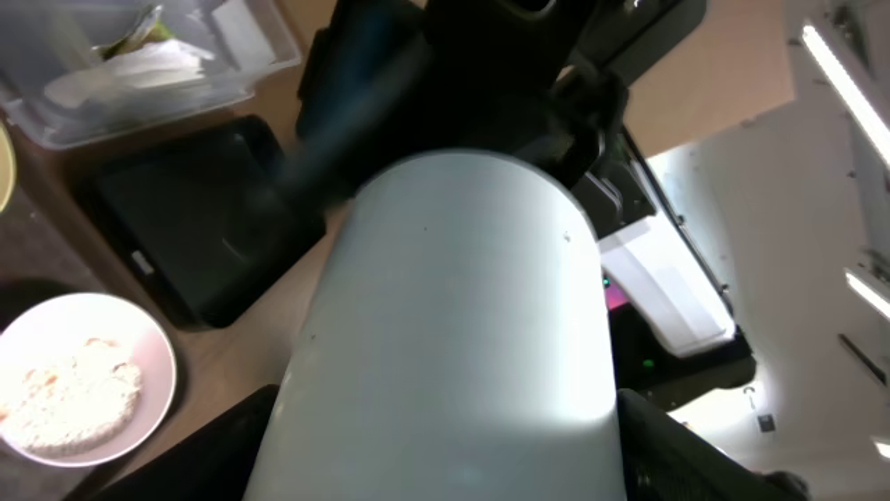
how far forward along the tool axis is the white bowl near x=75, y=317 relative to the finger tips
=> roughly 22.0cm
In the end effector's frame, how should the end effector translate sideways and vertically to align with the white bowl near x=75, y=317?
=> 29.2cm left, then 12.9cm down
